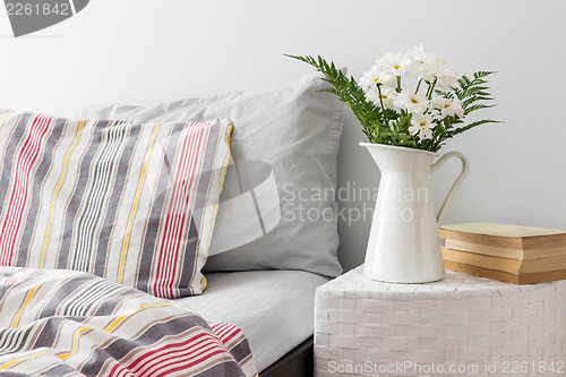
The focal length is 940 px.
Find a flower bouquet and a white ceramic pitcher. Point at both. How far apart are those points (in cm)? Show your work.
Flower bouquet: at (410, 99), depth: about 173.7 cm
White ceramic pitcher: at (406, 216), depth: about 176.5 cm
Gap across the image: about 21.9 cm
Depth gap = 176.5 - 173.7 = 2.8 cm
Total distance = sqrt(gap across the image^2 + depth gap^2) = sqrt(21.9^2 + 2.8^2) = 22.1 cm
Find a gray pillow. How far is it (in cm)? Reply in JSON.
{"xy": [267, 174], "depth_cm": 203.2}
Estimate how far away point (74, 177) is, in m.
2.05
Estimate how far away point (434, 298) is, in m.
1.68
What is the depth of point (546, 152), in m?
1.99
